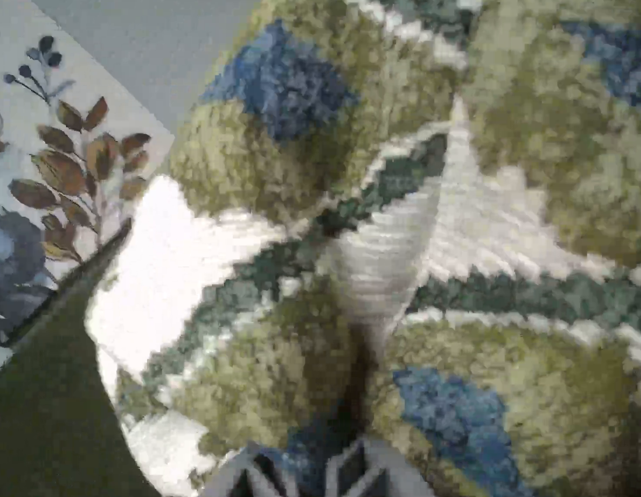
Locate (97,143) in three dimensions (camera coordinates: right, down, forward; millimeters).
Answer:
(-515, -253, 964)

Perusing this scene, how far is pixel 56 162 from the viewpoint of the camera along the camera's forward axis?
3.026 feet

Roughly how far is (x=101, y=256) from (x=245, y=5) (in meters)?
0.81

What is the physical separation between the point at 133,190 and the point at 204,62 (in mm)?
410

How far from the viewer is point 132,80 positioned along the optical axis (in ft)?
3.45

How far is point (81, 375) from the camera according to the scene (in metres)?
0.53

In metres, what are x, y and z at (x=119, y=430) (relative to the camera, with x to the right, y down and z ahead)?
(-0.257, 0.226, 0.492)

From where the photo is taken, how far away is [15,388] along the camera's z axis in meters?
0.52

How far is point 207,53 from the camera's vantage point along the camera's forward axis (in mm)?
1137

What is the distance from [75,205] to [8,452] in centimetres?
58.0

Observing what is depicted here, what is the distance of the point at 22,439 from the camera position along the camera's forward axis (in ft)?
1.61

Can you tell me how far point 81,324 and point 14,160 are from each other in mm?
568

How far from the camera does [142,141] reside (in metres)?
1.00

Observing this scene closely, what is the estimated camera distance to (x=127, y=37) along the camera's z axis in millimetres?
1074

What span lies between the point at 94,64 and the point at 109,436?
0.91m

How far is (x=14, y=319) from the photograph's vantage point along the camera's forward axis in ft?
2.68

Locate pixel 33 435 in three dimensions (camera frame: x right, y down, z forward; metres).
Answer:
(-0.387, 0.241, 0.493)
